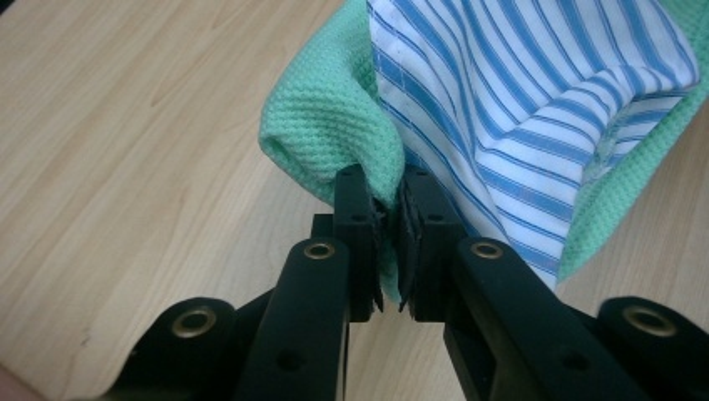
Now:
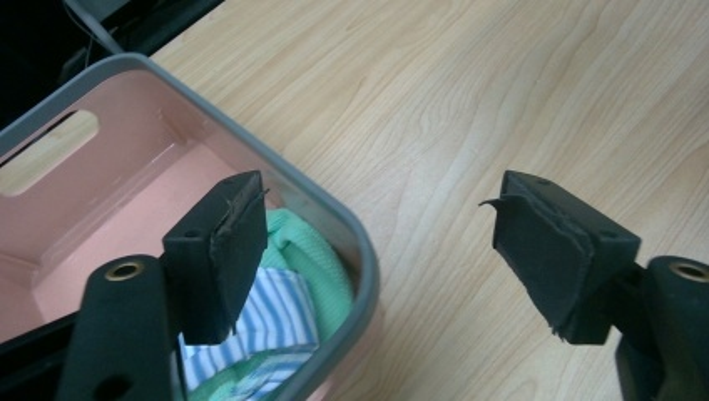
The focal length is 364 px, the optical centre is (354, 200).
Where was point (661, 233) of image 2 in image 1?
hidden
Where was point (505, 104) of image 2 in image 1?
hidden
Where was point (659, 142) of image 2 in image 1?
hidden
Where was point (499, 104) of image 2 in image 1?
hidden
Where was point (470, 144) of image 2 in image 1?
hidden
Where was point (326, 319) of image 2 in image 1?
out of view
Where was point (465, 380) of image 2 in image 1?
out of view
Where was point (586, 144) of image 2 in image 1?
hidden
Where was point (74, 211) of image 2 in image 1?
out of view
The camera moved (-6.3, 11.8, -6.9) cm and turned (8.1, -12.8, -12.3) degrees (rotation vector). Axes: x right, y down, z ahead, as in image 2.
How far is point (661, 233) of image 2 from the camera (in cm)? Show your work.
Same point in image 1: hidden, so can't triangulate
Depth: about 20.7 cm
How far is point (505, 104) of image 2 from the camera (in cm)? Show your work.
Same point in image 1: hidden, so can't triangulate
Depth: about 27.5 cm
